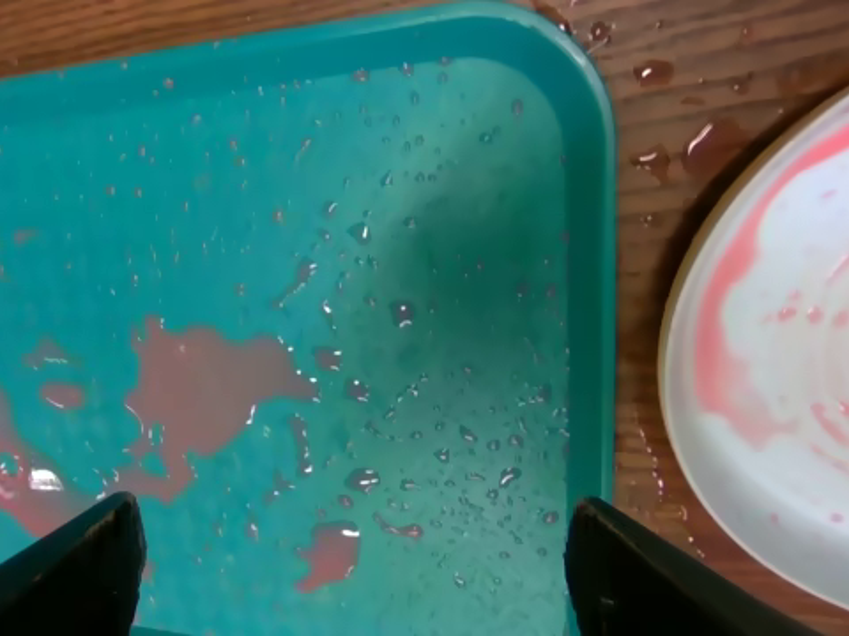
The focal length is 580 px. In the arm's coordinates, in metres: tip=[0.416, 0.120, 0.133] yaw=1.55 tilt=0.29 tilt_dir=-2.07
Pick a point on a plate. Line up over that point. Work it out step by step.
Plate: at (835, 354)
Where the gripper would land: (444, 307)
Error right in the picture: about 0.126 m
Error up in the picture: about -0.003 m
Picture right, in the arm's axes = (cos(yaw), sin(yaw)) = (cos(1.55), sin(1.55)) = (0.021, 1.000)
Picture up, in the arm's axes = (-sin(yaw), cos(yaw)) = (-1.000, 0.021)
Move = error right * picture right + error up * picture up = 0.126 * (0.021, 1.000) + (-0.003) * (-1.000, 0.021) = (0.006, 0.126) m
New position = tip + move = (0.416, 0.120) + (0.006, 0.126) = (0.422, 0.246) m
Distance to move = sqrt(0.006^2 + 0.126^2) = 0.126 m
Lined up before moving (within 0.02 m)? 0.126 >= 0.02, so no
